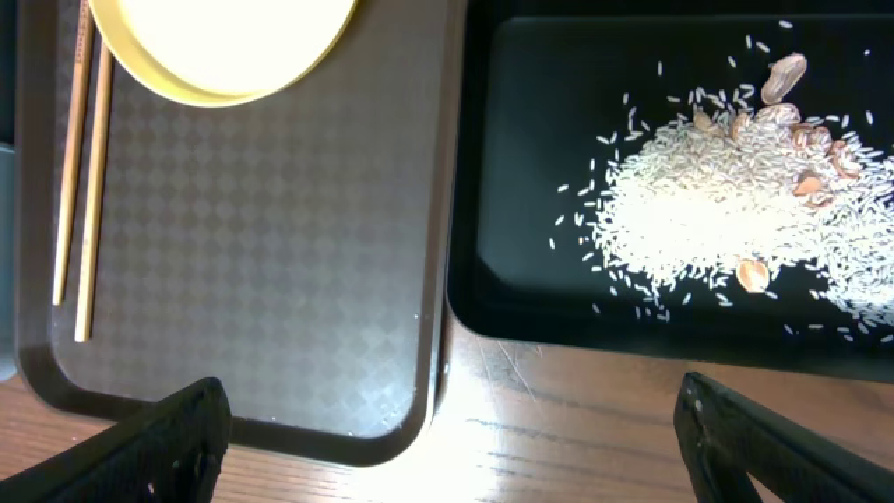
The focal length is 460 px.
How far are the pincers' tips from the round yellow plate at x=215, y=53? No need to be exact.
It measures 287 mm.
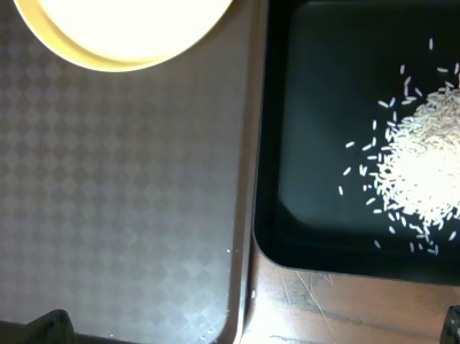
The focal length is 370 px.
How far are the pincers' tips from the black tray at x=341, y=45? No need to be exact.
It measures 221 mm.
